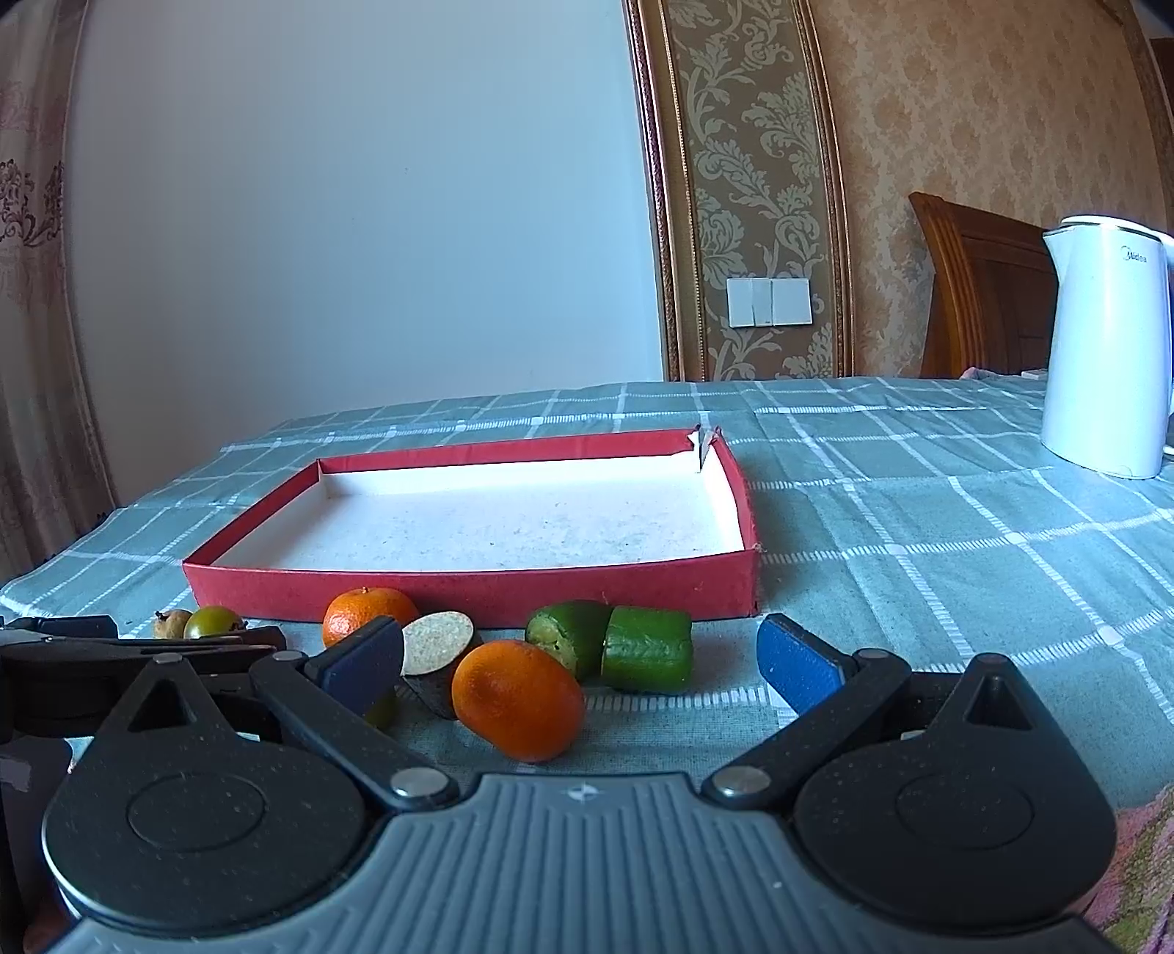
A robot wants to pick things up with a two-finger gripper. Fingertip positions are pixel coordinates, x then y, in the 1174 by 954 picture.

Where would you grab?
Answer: [[464, 806], [573, 669]]

